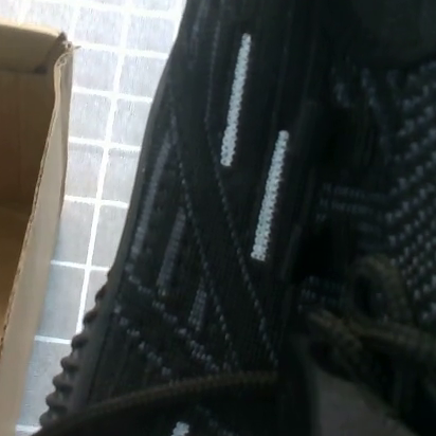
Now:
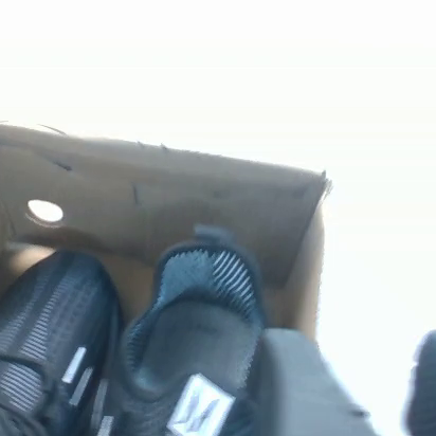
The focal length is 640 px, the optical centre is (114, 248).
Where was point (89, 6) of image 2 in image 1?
out of view
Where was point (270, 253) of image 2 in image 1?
[29, 162]
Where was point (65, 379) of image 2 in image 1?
out of view
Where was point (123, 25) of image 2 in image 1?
out of view
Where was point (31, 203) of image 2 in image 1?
out of view
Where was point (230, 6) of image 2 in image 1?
out of view
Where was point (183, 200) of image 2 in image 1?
out of view
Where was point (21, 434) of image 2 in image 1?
out of view
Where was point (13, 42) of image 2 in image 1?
out of view
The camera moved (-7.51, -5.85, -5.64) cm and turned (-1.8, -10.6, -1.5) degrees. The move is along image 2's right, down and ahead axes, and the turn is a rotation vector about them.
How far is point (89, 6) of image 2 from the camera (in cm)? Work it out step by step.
In image 1: out of view, so can't triangulate
Depth ≈ 62.3 cm
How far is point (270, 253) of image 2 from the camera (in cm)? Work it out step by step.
In image 1: (29, 162)
Lens distortion: small
With the camera's turn undone = (29, 162) rotated by (1.8, 10.6, 1.5) degrees = (150, 141)
Disparity in x = 150 - 270 = -120 px
Pixels from centre = 150 - 114 = 36 px
Depth = (focal length × move right - pixels from centre × move ahead) / disparity = (640 × (-7.51) - 36 × (-5.64)) / (-120) = (-4806.4 - (-203.04)) / (-120) = -4603.36 / (-120) = 38.4 cm
